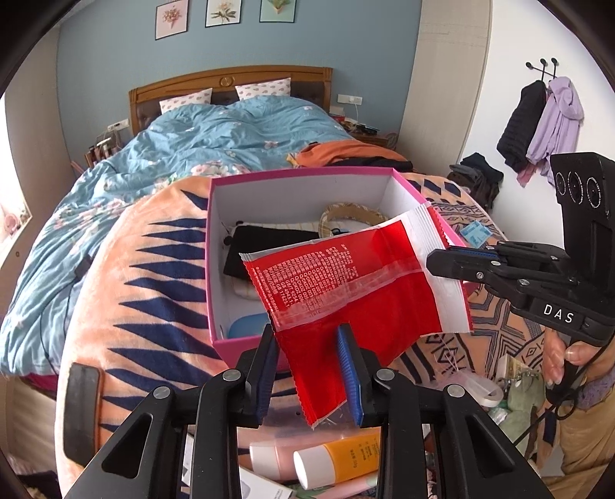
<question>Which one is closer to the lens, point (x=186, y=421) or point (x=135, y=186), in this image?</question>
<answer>Point (x=186, y=421)</answer>
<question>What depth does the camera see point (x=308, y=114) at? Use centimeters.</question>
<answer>130.6 cm</answer>
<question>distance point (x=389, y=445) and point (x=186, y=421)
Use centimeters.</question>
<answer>6.5 cm</answer>
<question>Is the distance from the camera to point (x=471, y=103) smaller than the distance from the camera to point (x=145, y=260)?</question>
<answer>No</answer>
